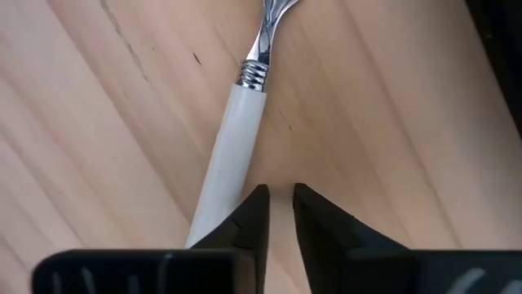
Question: You're trying to reach the white-handled fork seen at (236, 140). Move left or right? Answer in a sentence.
Answer: The white-handled fork seen at (236, 140) is positioned to the gripper's left.

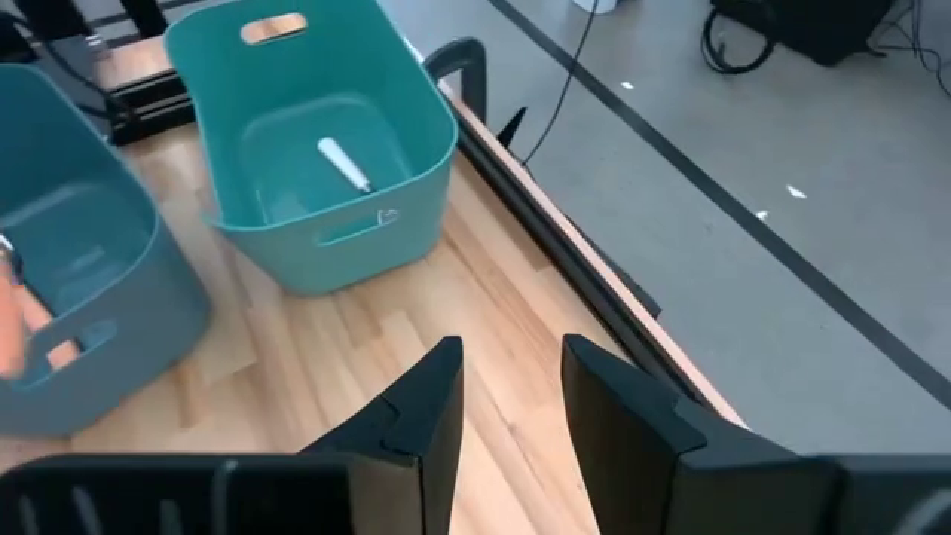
Question: You're trying to reach the white fork seen at (345, 164). Move left or right? Answer in a sentence.
Answer: The white fork seen at (345, 164) is positioned to the gripper's left.

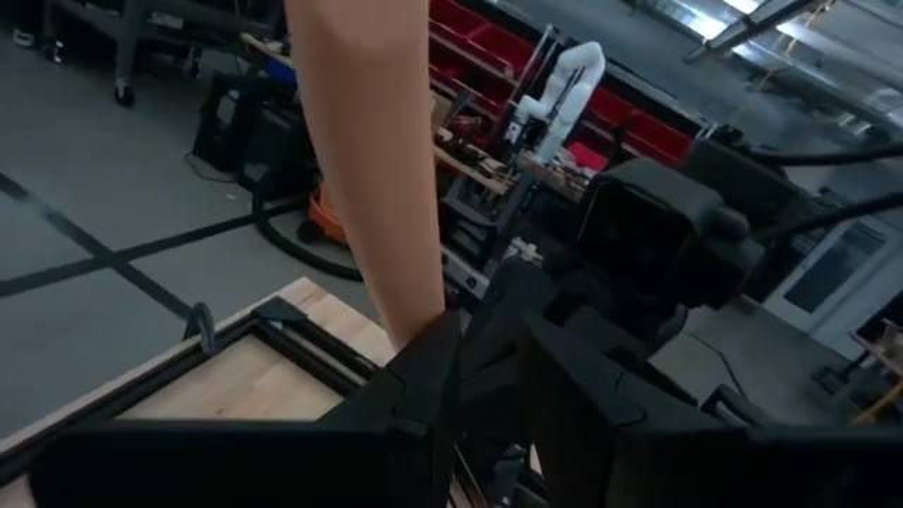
Question: You're trying to reach the orange handle seen at (421, 318). Move left or right? Answer in a sentence.
Answer: The orange handle seen at (421, 318) is positioned to the gripper's left.

